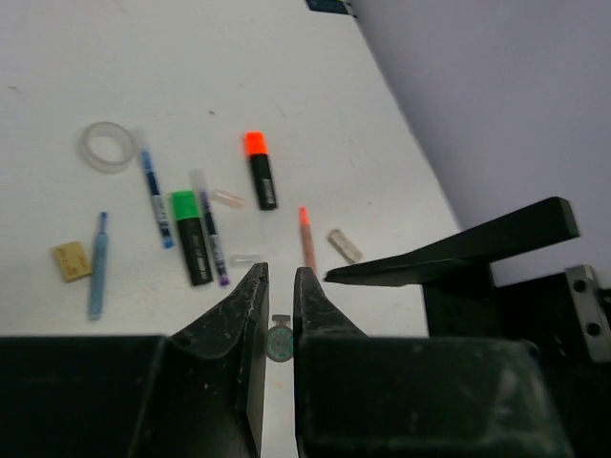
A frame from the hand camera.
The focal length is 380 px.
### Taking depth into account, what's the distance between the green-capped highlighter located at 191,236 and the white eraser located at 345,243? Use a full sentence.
A string stretched from the green-capped highlighter located at 191,236 to the white eraser would measure 21.5 centimetres.

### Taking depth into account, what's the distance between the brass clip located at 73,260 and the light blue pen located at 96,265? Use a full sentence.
A string stretched from the brass clip to the light blue pen would measure 2.1 centimetres.

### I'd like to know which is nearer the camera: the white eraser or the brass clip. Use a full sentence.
Of the white eraser and the brass clip, nearest the camera position is the brass clip.

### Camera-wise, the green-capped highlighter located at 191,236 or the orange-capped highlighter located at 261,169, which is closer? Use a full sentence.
Of the green-capped highlighter located at 191,236 and the orange-capped highlighter located at 261,169, nearest the camera position is the green-capped highlighter.

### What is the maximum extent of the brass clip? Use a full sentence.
The longest side of the brass clip is approximately 3.5 centimetres.

